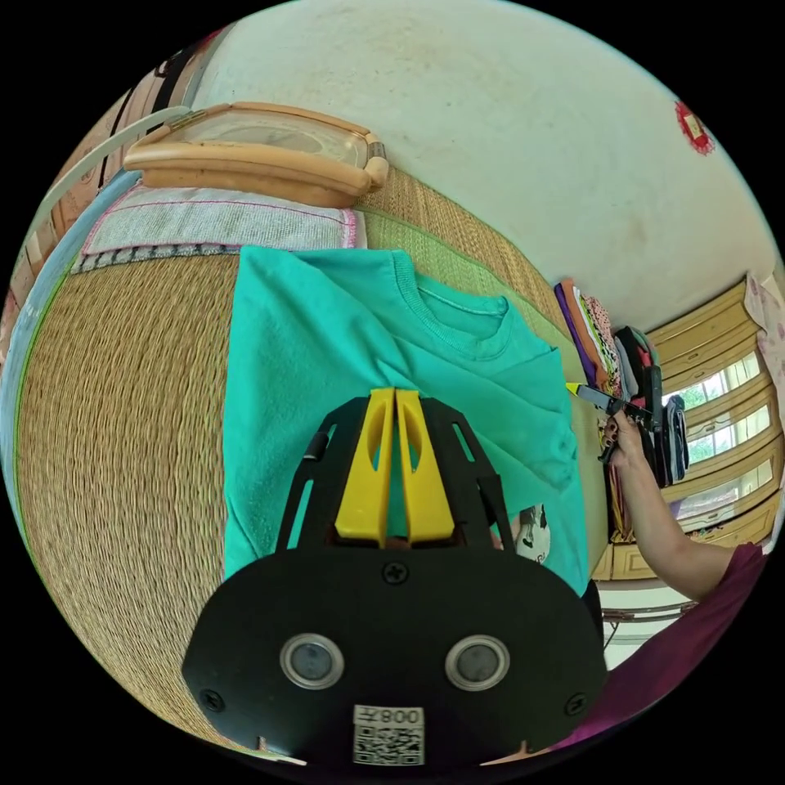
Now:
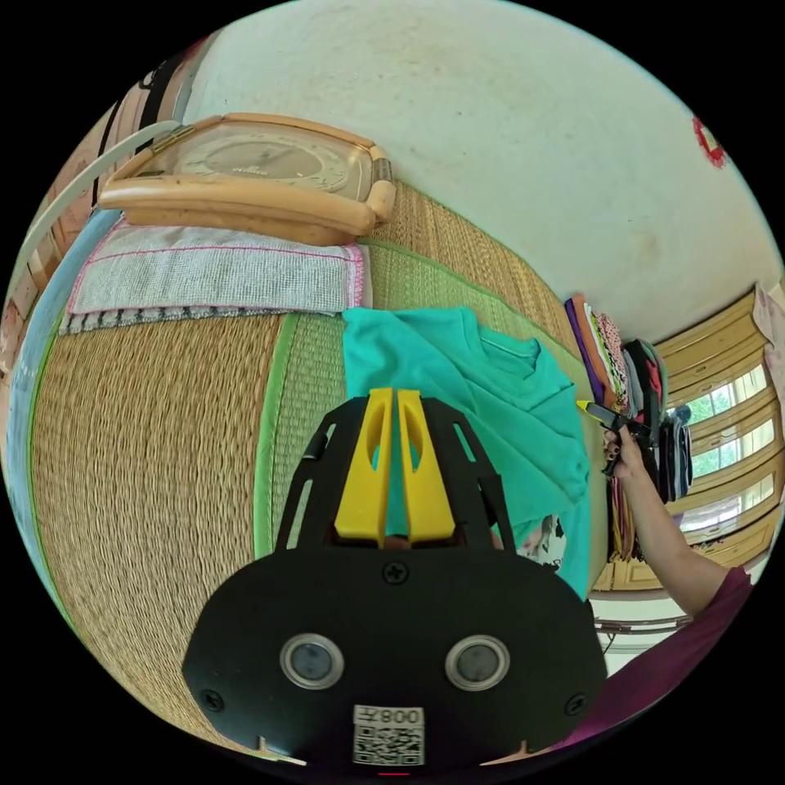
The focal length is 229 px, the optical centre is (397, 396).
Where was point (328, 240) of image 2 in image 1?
[327, 202]
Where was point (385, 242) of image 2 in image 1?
[379, 211]
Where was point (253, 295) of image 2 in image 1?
[259, 237]
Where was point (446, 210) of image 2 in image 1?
[436, 193]
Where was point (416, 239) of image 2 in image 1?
[407, 213]
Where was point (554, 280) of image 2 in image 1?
[542, 264]
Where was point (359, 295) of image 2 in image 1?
[355, 243]
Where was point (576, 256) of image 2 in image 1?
[563, 239]
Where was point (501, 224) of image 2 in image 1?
[489, 208]
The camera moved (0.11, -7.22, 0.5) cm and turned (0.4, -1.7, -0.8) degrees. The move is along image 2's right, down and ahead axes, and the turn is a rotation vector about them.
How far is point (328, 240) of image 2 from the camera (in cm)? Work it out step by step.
Match in image 1: (327, 202)
Lens distortion: too large to triangulate
Estimated depth ≈ 23.7 cm
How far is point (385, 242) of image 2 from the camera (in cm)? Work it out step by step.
Match in image 1: (379, 211)
Lens distortion: too large to triangulate
Estimated depth ≈ 32.5 cm
